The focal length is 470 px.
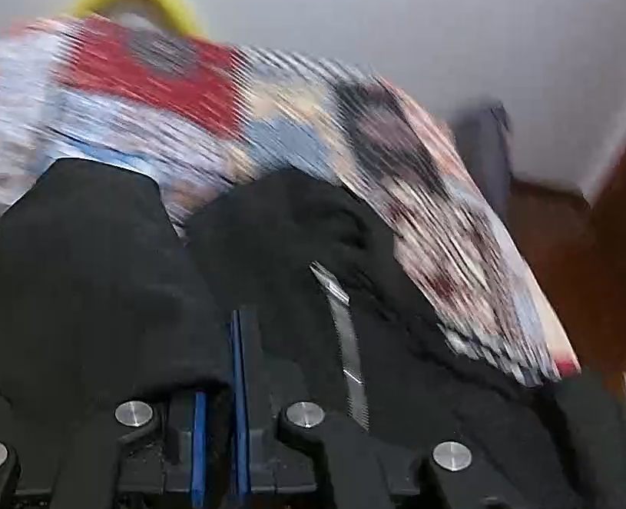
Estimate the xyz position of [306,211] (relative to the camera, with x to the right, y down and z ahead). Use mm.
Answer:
(-6, -41, 449)

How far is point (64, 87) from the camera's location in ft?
1.450

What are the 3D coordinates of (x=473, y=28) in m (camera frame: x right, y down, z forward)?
(0.575, -0.733, 1.404)

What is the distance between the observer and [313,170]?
595 mm

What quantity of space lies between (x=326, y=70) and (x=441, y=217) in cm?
32.0

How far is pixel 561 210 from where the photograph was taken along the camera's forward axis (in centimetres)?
204.1

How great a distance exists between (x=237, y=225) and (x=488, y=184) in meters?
1.294

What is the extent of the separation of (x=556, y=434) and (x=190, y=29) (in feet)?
4.300

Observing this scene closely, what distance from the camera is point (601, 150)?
6.391 ft

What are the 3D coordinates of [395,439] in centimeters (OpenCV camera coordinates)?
(6.8, 14.1, 34.1)

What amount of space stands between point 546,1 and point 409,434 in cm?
162.8

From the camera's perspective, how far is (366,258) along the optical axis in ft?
1.393

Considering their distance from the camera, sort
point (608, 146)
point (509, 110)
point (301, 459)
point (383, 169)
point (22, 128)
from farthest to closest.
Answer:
point (608, 146)
point (509, 110)
point (383, 169)
point (22, 128)
point (301, 459)

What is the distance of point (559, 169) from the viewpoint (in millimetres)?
1978

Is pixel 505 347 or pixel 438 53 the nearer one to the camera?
pixel 505 347

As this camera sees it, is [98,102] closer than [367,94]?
Yes

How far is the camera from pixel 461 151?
153.5 centimetres

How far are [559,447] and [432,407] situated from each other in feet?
0.555

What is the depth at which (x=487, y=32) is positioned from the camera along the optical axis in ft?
4.663

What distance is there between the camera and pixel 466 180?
2.350ft

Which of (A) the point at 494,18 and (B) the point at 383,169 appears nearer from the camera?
(B) the point at 383,169

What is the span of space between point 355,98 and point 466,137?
3.131ft

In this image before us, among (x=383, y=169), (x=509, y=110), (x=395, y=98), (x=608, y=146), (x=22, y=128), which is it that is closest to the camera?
(x=22, y=128)
